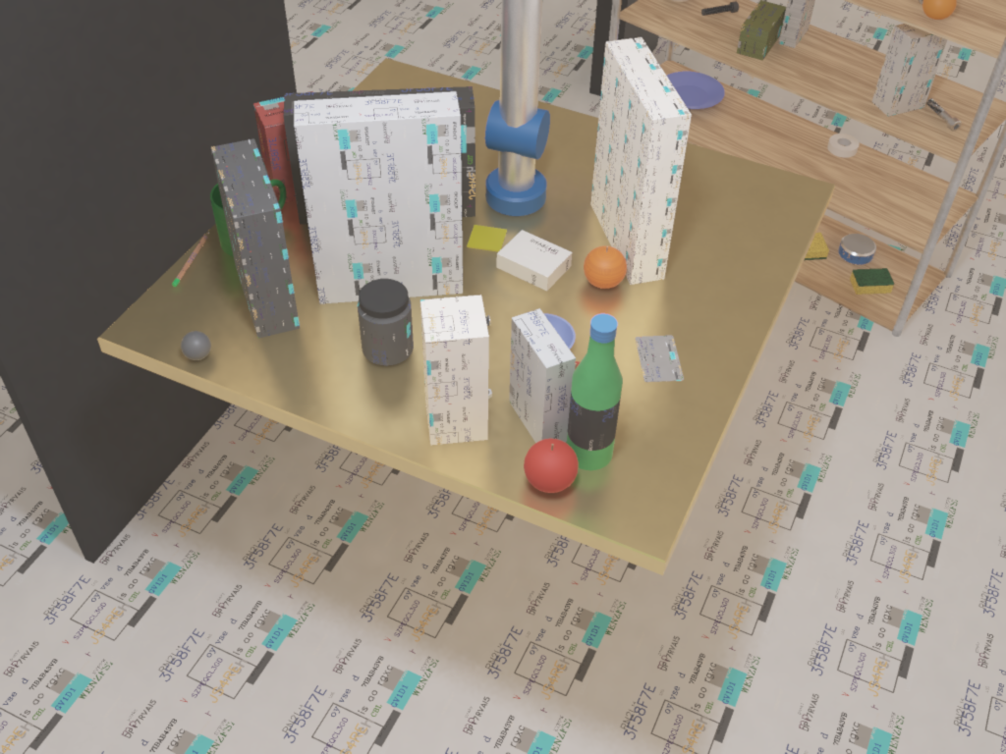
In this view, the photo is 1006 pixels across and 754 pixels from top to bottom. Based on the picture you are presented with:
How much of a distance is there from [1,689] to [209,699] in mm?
364

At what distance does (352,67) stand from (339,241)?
1930 millimetres

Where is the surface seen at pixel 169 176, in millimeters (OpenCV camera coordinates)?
(-578, -348, 1940)

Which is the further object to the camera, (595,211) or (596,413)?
(595,211)

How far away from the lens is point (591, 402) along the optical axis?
1.315 m

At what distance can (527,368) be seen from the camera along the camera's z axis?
1378mm

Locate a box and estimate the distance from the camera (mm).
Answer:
(382, 191), 1473 mm

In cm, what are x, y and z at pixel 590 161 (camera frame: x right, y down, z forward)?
(14.5, -35.6, 184.7)

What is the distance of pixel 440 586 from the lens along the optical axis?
6.889ft

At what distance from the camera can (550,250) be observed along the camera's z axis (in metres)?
1.649

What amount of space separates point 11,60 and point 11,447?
102.6 cm

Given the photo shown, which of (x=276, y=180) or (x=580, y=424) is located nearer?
(x=580, y=424)

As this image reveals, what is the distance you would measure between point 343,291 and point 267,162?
0.928 ft

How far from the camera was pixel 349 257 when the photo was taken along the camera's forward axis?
1.549 meters

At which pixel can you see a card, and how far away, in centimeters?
[658, 358], 154.2 centimeters

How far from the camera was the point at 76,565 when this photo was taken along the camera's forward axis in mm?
2119

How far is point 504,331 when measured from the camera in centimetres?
157.5

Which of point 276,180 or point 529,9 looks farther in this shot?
point 276,180

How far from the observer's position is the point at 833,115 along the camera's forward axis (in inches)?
124.79
